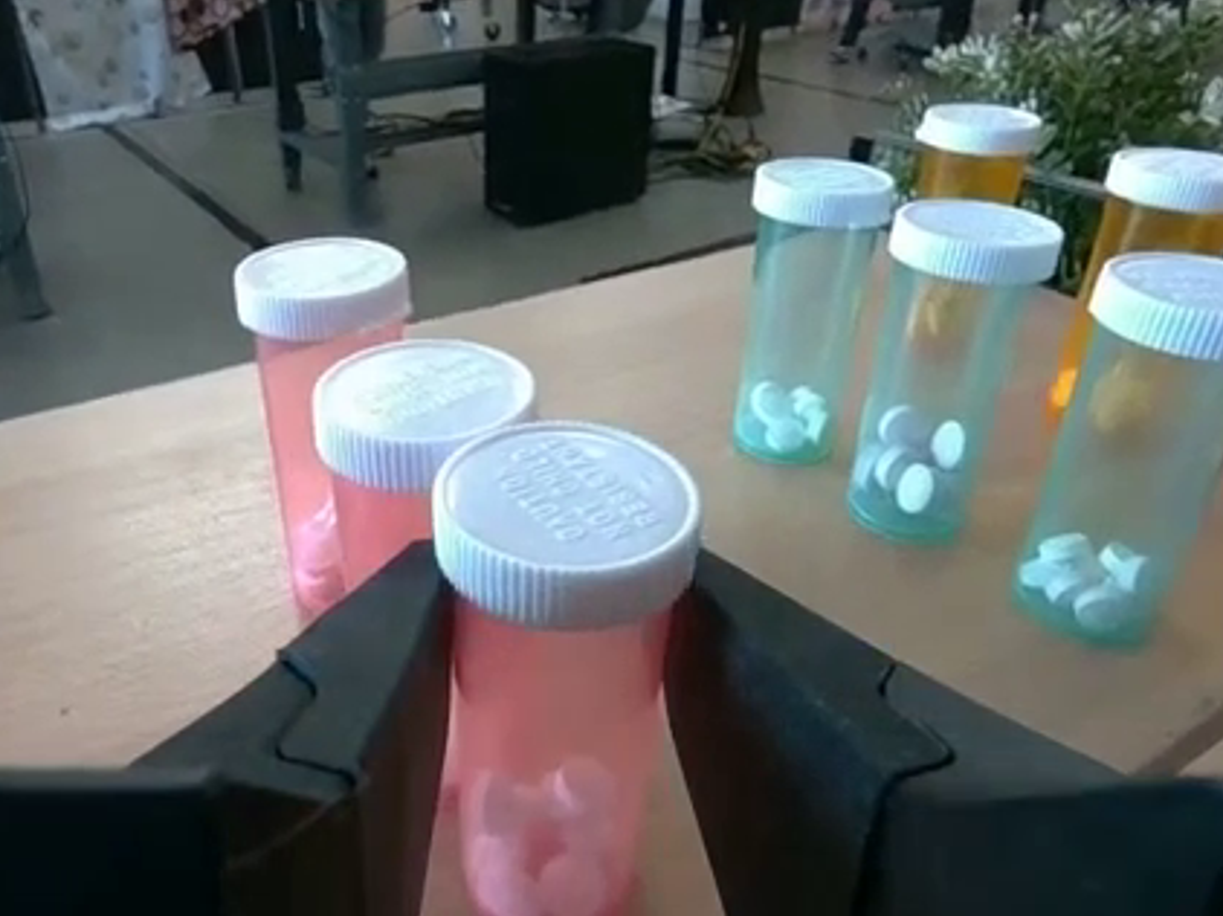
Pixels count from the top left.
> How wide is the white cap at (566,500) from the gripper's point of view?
2.5 centimetres
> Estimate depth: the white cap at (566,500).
9.2 centimetres
